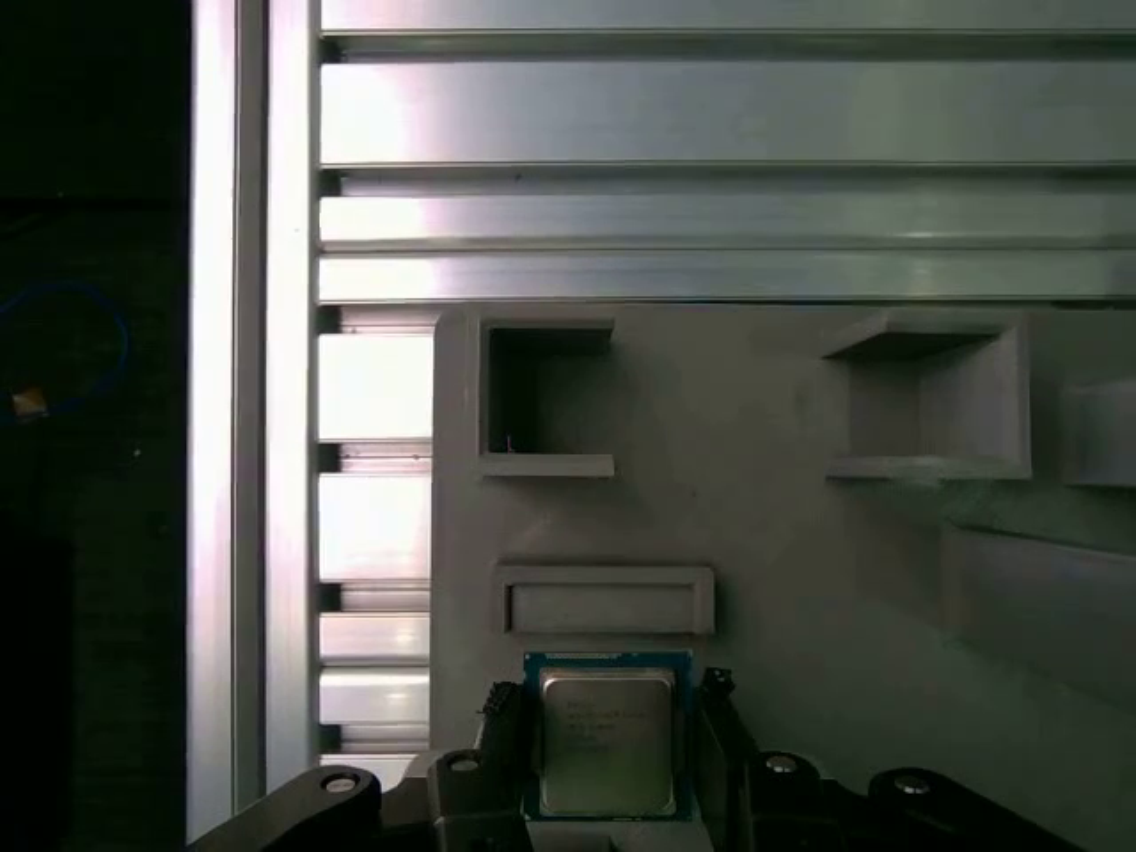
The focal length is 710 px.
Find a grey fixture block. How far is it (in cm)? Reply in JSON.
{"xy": [542, 599], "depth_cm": 18.5}
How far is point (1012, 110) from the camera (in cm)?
20.5
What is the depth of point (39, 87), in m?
1.086
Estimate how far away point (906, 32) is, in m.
0.206
